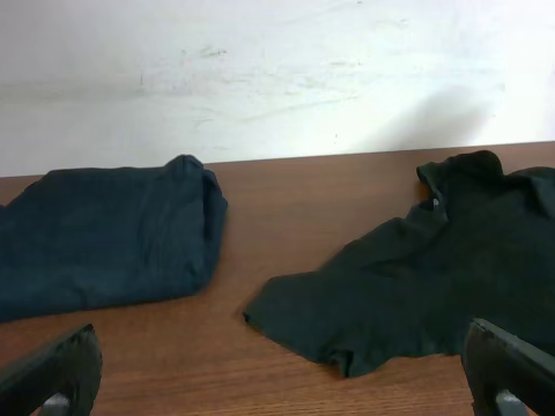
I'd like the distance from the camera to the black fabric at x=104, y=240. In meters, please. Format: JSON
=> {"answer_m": 0.37}
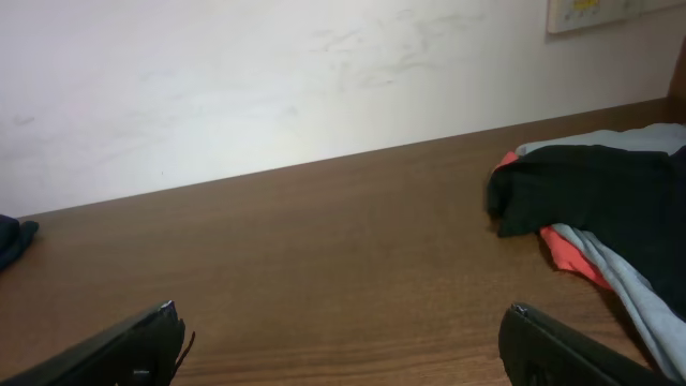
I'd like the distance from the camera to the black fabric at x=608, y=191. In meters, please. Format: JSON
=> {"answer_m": 0.34}
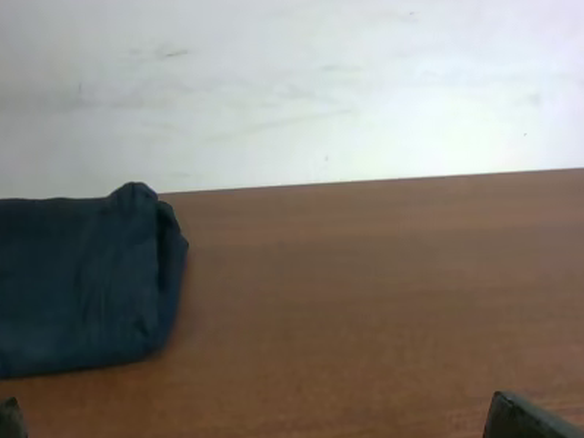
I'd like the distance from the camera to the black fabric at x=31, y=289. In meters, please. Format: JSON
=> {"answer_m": 0.37}
